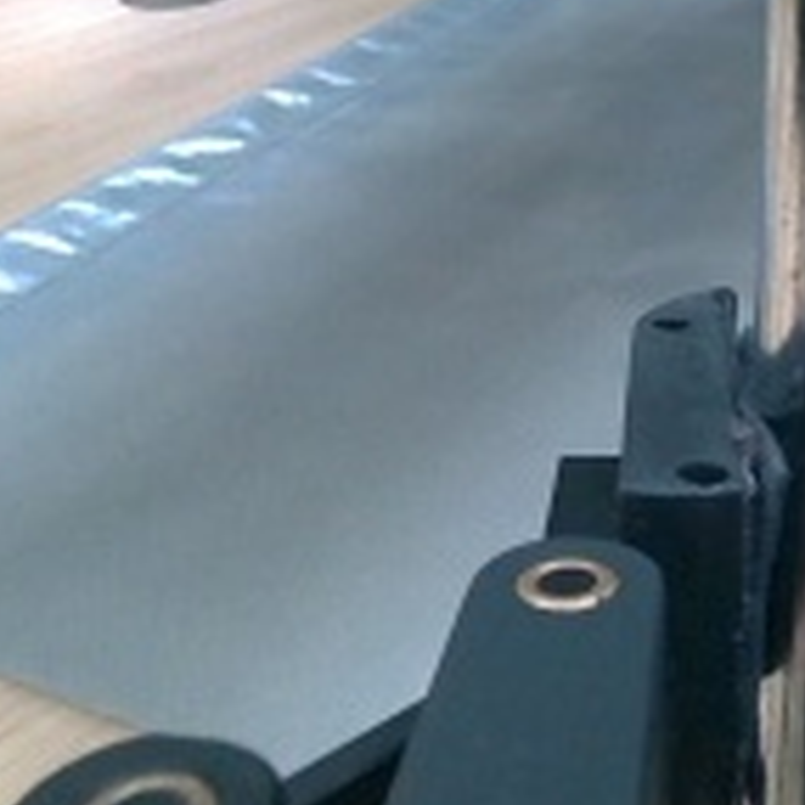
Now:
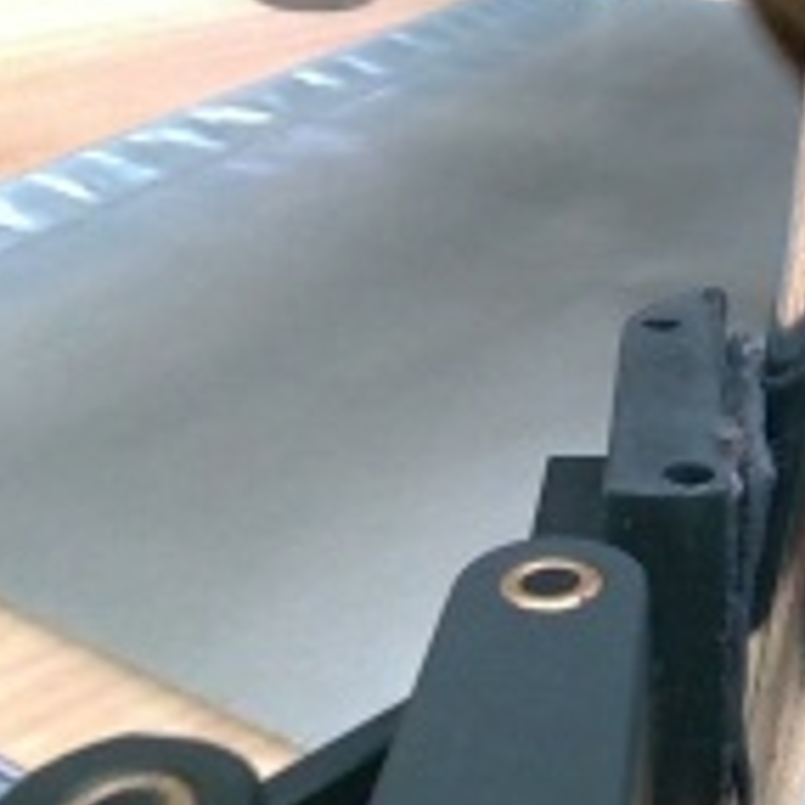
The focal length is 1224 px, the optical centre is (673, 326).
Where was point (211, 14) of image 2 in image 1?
[79, 21]
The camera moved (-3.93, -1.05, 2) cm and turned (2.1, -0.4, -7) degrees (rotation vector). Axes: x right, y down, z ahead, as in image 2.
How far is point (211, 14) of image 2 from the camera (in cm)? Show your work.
In image 1: (79, 21)
Lens distortion: small
Without the rotation = (79, 21) rotated by (-2.1, 0.4, 7) degrees = (133, 1)
Shift in x = 133 − 211 = -78 px
Pixels from centre = 133 − 673 = -540 px
Depth = (focal length × move right − pixels from centre × move ahead) / shift = (1224 × (-3.93) − (-540) × 2) / (-78) = (-4810.32 − (-1080)) / (-78) = -3730.32 / (-78) = 47.8 cm
